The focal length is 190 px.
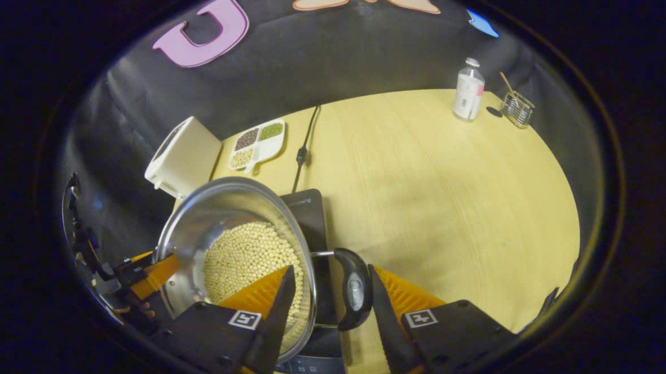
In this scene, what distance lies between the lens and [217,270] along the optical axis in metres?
0.20

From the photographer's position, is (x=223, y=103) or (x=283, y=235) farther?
(x=223, y=103)

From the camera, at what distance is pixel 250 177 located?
14.64 inches

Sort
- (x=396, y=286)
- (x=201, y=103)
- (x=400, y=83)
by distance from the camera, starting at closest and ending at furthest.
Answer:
(x=396, y=286), (x=201, y=103), (x=400, y=83)

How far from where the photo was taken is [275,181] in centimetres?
35.0

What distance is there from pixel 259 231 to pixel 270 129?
0.32 meters

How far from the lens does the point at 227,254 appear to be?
21.4cm

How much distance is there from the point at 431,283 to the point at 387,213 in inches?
5.48

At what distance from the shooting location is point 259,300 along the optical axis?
0.270ft

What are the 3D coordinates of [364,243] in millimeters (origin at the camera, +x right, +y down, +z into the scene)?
(46, 94, 250)

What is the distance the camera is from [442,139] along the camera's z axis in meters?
0.31

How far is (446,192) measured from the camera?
25.5cm

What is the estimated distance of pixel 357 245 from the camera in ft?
0.82

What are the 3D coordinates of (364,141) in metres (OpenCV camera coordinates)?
(0.064, -0.105, 0.353)

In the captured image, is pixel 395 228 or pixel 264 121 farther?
pixel 264 121

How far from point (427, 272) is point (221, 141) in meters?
0.64

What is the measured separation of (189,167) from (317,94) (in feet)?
1.27

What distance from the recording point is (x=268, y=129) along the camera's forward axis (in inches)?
16.89

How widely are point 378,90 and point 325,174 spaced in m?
0.34

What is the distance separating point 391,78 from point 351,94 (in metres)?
0.13

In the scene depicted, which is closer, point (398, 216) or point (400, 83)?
point (398, 216)

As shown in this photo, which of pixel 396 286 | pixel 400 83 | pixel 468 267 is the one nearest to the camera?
pixel 396 286

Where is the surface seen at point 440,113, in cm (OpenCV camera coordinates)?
(26.2, -20.9, 35.5)
